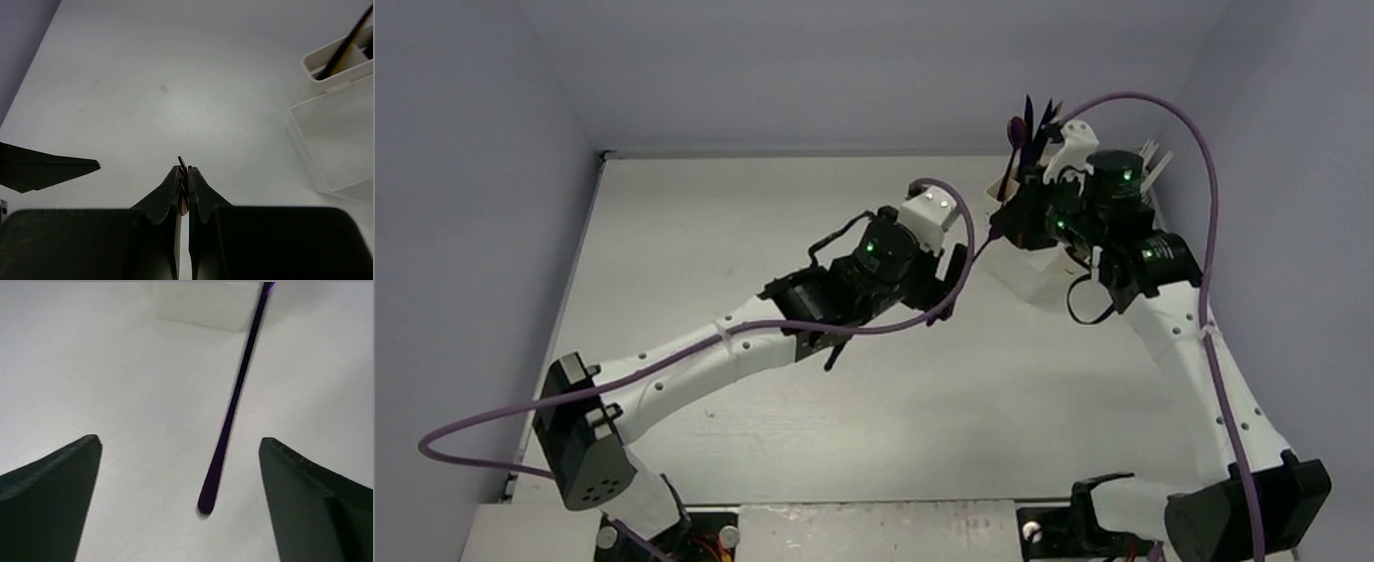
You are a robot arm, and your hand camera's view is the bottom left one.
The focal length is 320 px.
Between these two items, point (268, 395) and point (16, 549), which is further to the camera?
point (268, 395)

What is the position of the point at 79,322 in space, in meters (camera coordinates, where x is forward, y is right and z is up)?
(0.418, -0.141, 0.131)

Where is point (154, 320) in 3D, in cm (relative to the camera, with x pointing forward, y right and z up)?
(42.7, -4.3, 13.5)

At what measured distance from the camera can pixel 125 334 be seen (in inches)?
16.50

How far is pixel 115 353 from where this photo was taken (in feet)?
1.354

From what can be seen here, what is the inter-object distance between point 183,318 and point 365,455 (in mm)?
293

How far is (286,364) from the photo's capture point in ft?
1.398

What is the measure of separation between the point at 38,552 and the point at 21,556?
0.033ft

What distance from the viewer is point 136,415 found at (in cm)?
39.7

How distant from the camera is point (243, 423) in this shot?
404 mm

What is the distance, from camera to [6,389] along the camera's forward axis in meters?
0.392

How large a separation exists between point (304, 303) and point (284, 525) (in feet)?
1.362

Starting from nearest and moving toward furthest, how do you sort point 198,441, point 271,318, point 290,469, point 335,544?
point 335,544
point 290,469
point 198,441
point 271,318

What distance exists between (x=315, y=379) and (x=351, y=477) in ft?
0.435

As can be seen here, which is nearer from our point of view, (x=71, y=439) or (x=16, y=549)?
(x=16, y=549)

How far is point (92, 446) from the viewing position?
5.58 inches

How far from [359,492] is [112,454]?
33.0 centimetres

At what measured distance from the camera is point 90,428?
0.389 metres

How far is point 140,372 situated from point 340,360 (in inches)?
10.77

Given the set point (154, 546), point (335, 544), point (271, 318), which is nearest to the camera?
point (335, 544)

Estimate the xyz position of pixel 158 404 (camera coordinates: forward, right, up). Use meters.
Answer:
(0.402, -0.034, 0.022)

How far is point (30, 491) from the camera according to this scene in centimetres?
8.9

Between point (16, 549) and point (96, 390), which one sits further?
point (96, 390)
